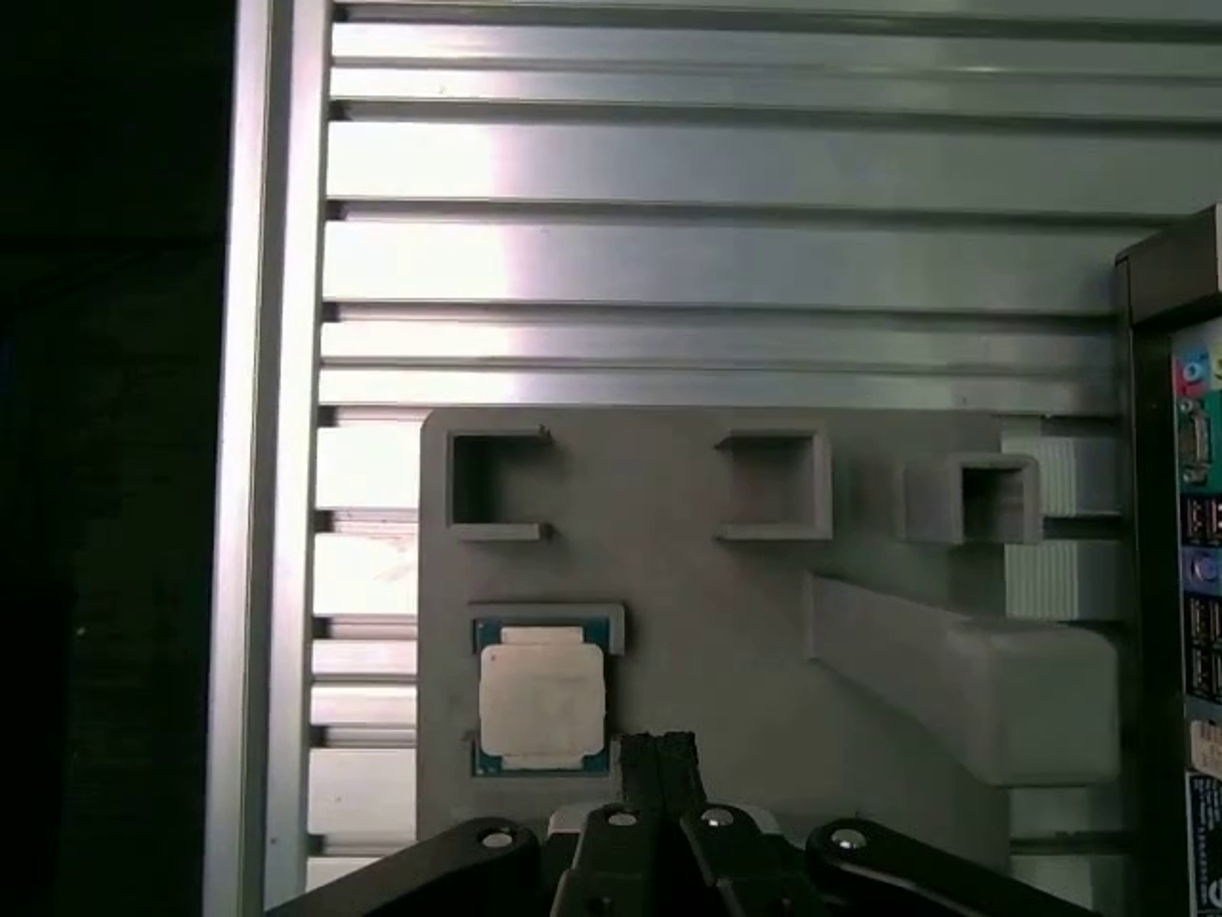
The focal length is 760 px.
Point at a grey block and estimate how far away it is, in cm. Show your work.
Position in the image: (999, 488)
Opposite edges: (900, 498), (1039, 498)
Size in the image = 1039 − 900 = 139 px
True size ≈ 4.6 cm
Depth = focal length × true size ÷ size in the image = 760 × 4.6 ÷ 139 = 25.2 cm
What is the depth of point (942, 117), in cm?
29.3
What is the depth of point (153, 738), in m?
1.073
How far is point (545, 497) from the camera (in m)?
0.277
